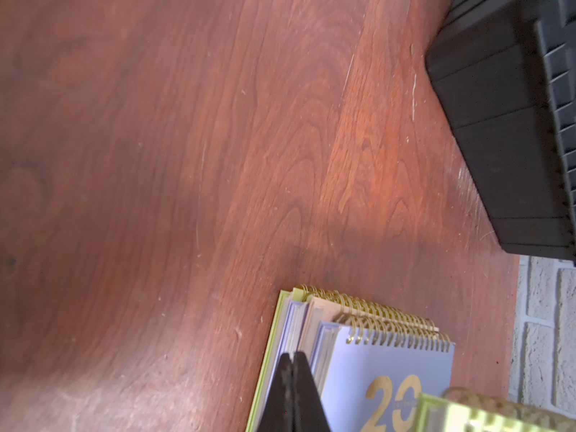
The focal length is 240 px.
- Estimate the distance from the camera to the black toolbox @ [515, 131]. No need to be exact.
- The black toolbox @ [515, 131] is at a depth of 27cm.
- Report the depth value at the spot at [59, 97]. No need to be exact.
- From the viewpoint of this photo, the spot at [59, 97] is 11cm away.
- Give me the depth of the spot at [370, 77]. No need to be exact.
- The camera is separated from the spot at [370, 77] by 23cm.
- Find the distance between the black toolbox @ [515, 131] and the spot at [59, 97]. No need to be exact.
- The Euclidean distance from the black toolbox @ [515, 131] to the spot at [59, 97] measures 40cm.
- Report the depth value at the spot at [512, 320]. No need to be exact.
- Seen from the camera, the spot at [512, 320] lies at a depth of 47cm.
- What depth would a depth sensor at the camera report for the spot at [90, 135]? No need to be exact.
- The spot at [90, 135] appears at a camera distance of 11cm.
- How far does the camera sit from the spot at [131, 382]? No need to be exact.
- The camera depth at the spot at [131, 382] is 12cm.
